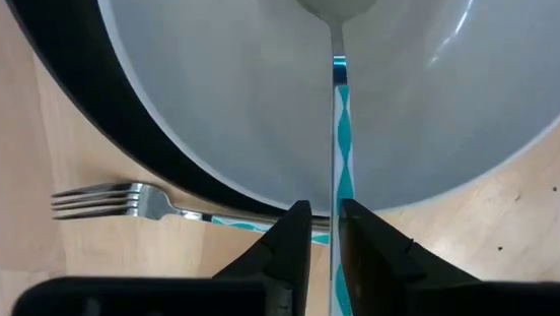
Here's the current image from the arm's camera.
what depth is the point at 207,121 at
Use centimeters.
11.4 cm
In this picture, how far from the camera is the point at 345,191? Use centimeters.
11.3 cm
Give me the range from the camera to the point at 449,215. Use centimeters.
25.4 cm
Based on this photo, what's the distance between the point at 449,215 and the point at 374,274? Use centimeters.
21.8 cm
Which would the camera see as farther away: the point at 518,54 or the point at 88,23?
the point at 88,23
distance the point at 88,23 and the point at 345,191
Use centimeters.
12.5 cm
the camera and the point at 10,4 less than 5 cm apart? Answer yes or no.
no
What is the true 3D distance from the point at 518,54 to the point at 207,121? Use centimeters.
11.8 cm
